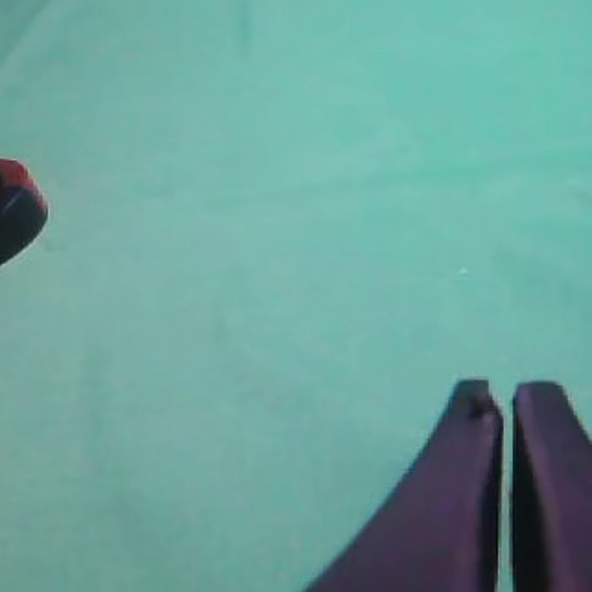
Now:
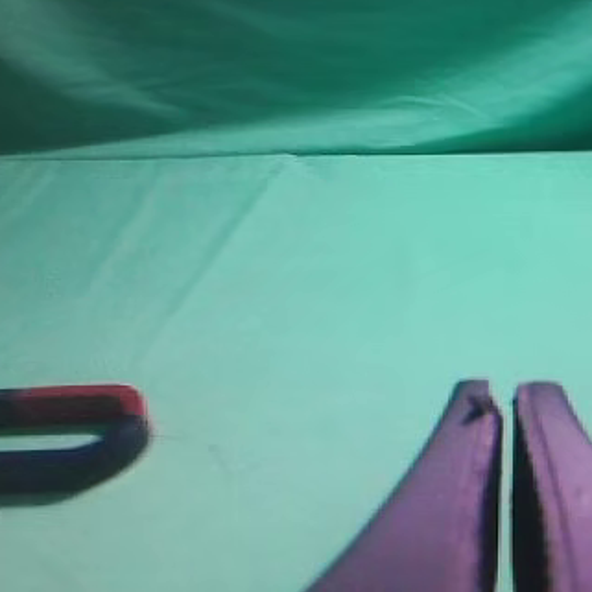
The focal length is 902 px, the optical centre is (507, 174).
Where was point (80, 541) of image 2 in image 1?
out of view
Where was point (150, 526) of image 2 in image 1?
out of view
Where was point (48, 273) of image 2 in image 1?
out of view
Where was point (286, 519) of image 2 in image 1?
[125, 281]
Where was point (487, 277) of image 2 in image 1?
[349, 14]
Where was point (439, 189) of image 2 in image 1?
out of view
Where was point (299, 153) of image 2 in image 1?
out of view
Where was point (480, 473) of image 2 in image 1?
on the gripper
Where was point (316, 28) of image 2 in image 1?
out of view
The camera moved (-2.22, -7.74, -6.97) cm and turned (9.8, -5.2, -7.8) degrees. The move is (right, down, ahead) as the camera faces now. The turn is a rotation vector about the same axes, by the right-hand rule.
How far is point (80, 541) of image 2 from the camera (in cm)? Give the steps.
Match in image 1: out of view, so can't triangulate
Estimated depth ≈ 42.7 cm
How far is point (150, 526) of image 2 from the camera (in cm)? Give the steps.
Match in image 1: out of view, so can't triangulate
Estimated depth ≈ 43.1 cm
